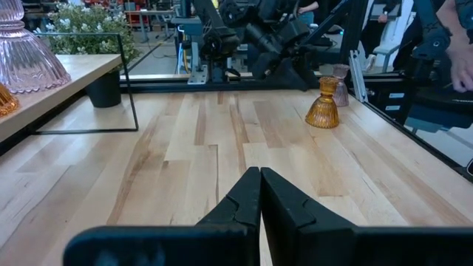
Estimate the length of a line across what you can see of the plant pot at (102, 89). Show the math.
Actual size ≈ 7.0 cm
Edge pixels: (89, 96), (119, 86)
Size in the image = √((119 - 89)² + (96 - 86)²) = 32 px
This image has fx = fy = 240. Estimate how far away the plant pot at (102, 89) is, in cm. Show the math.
Depth = focal length · actual size / size in the image = 240 · 7.0 / 32 = 52.5 cm
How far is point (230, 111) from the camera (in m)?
0.552
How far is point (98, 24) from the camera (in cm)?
47.0
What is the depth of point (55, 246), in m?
0.254
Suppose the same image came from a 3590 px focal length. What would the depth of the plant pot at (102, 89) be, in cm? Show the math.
Depth = focal length · actual size / size in the image = 3590 · 7.0 / 32 = 785.3 cm
